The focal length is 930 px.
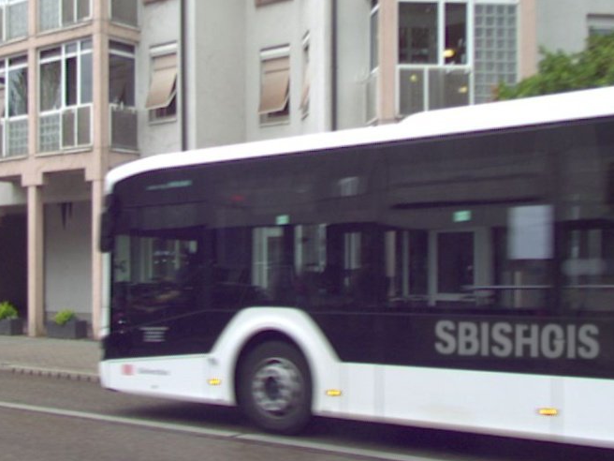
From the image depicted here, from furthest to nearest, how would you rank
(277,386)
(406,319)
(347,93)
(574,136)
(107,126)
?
(107,126), (347,93), (277,386), (406,319), (574,136)

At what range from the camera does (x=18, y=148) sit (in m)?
21.8

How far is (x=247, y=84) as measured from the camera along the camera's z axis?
2168cm

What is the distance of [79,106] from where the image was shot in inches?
882

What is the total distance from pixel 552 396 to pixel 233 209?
3.68 m

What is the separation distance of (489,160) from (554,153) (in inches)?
22.2

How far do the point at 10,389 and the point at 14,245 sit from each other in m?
21.2

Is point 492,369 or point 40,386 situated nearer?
point 492,369

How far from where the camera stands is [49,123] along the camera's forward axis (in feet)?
69.2

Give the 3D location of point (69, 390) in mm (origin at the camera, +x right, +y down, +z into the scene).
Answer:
(-3610, 2359, 13803)

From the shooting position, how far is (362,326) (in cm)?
866

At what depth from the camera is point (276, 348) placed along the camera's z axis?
9183mm

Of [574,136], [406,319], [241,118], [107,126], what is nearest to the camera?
[574,136]

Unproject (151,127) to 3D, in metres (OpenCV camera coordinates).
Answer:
(-3.52, -2.24, 20.81)

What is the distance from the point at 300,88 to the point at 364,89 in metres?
2.75

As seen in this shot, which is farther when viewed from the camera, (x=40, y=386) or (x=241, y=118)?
(x=241, y=118)

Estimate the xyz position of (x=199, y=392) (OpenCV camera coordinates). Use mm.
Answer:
(-1141, 1653, 9729)

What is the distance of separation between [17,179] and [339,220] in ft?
40.1

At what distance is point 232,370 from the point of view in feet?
31.1

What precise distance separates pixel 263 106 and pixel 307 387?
1296cm

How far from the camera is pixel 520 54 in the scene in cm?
1749

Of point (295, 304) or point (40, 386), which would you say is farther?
point (40, 386)

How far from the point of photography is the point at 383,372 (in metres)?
8.51
